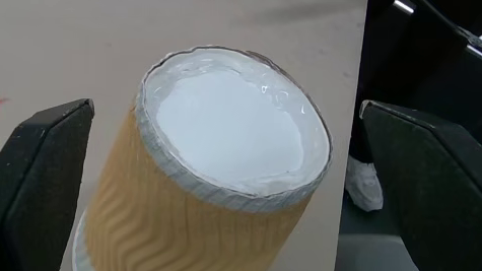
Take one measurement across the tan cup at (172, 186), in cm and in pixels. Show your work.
Physical span ≈ 5.5 cm
Edge pixels: (108, 156), (285, 238)
Span in the image = √((285 - 108)² + (238 - 156)²) = 195 px
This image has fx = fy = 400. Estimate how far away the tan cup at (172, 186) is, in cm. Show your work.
Distance = focal length × physical span / span in the image = 400 × 5.5 / 195 = 11.3 cm
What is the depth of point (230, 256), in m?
0.104
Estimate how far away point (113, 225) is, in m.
0.118
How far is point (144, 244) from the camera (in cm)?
10.9
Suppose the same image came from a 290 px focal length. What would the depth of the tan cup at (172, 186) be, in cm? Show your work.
Distance = focal length × physical span / span in the image = 290 × 5.5 / 195 = 8.2 cm
